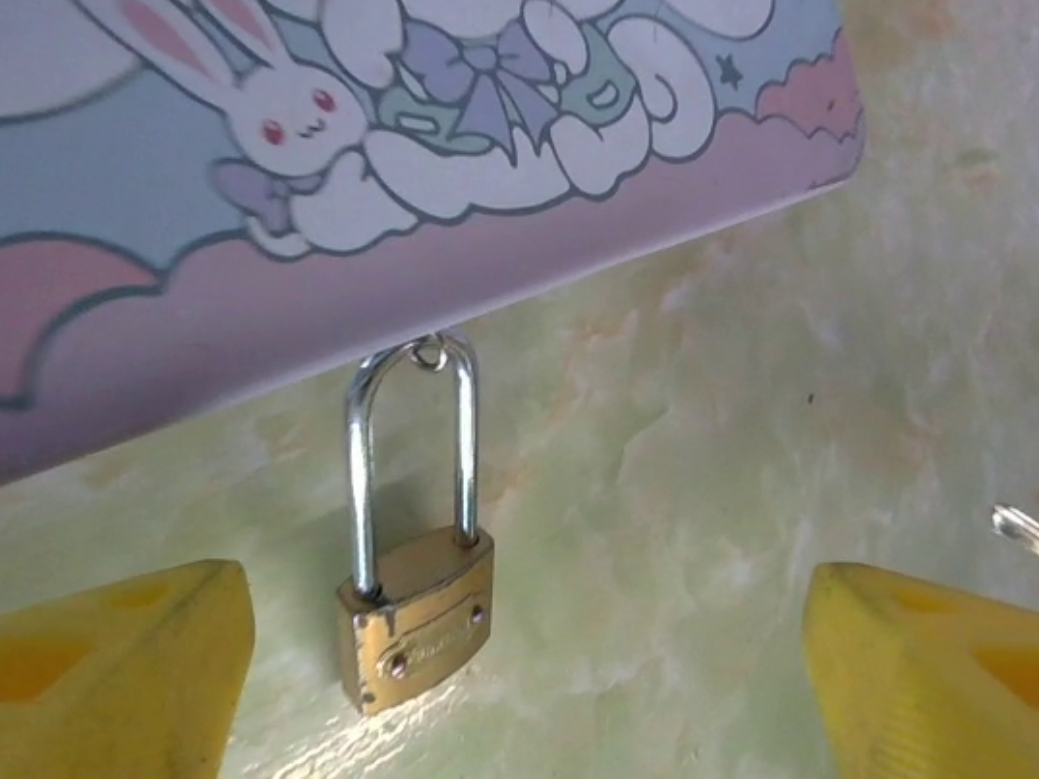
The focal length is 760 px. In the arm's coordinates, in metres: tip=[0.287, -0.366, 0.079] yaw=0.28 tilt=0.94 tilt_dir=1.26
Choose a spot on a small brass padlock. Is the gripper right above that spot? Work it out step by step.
Small brass padlock: pixel (416, 605)
Where the gripper would land: (376, 533)
Error right in the image: about 0.008 m
Error up in the image: about -0.012 m
Image right, in the arm's axes = (cos(yaw), sin(yaw)) = (cos(0.28), sin(0.28)) = (0.961, 0.276)
Image up, in the arm's axes = (-sin(yaw), cos(yaw)) = (-0.276, 0.961)
Move = error right * image right + error up * image up = 0.008 * (0.961, 0.276) + (-0.012) * (-0.276, 0.961) = (0.011, -0.009) m
Target = tip + move = (0.287, -0.366) + (0.011, -0.009) = (0.298, -0.375) m
Distance to move = sqrt(0.011^2 + (-0.009)^2) = 0.014 m
Lined up (within 0.02 m)? 0.014 < 0.02, so yes
